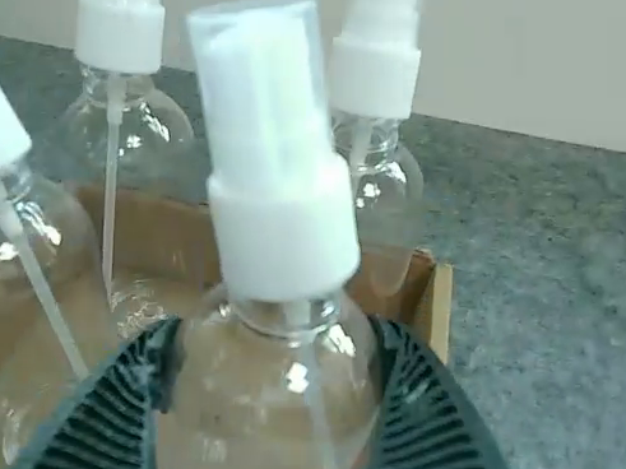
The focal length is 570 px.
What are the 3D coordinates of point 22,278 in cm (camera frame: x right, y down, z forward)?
(-6.8, 1.0, 13.3)

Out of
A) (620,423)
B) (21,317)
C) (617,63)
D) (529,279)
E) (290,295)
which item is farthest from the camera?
(617,63)

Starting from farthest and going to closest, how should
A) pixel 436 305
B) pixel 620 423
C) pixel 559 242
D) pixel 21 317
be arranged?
pixel 559 242, pixel 620 423, pixel 436 305, pixel 21 317

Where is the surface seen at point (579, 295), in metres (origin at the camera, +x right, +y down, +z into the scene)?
(0.118, 0.027, 0.261)

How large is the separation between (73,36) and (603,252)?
37.0 cm

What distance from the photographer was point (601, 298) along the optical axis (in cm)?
26.0

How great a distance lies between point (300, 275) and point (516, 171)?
27.6 cm

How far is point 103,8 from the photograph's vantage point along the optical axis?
14.5 cm

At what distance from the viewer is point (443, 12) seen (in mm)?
338

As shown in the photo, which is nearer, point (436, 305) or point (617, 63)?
point (436, 305)

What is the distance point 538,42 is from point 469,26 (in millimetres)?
40

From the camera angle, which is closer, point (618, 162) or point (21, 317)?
point (21, 317)

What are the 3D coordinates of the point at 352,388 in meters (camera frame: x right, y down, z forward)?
(0.007, 0.027, 0.104)

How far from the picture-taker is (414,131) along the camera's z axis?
36.1 cm

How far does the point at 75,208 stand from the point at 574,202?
0.872 ft

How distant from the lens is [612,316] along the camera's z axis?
25.3 cm

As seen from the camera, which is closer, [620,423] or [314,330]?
[314,330]

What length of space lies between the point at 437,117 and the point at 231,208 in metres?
0.31

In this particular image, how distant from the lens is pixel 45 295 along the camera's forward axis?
5.40 inches

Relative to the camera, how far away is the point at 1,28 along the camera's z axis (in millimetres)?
421

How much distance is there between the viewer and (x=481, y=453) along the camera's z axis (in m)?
0.09

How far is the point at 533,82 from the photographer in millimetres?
350

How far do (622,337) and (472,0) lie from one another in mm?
200
